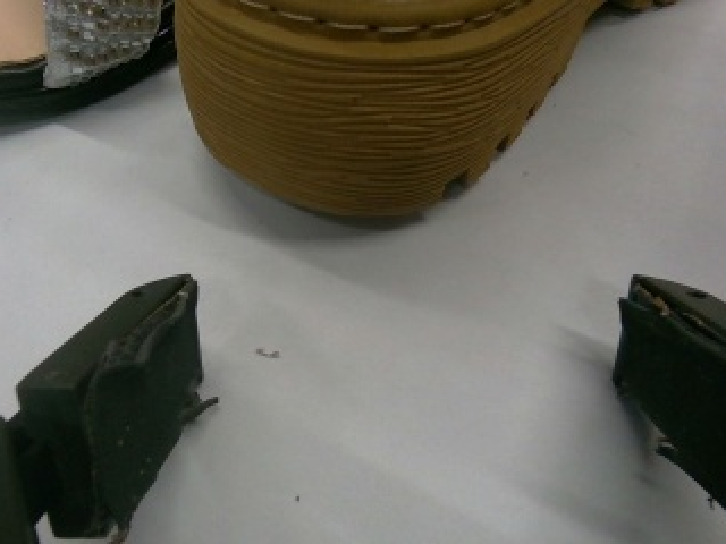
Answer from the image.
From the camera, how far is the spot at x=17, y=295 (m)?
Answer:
I'd say 0.113 meters.
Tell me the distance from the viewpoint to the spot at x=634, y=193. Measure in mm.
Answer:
Approximately 131 millimeters.
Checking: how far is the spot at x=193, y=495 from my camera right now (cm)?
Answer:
9.0 centimeters or so.
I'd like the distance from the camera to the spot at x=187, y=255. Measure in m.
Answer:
Looks like 0.120 meters.
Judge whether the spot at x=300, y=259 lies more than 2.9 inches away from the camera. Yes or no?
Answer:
Yes.
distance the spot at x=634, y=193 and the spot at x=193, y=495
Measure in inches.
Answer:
Looks like 5.0 inches.
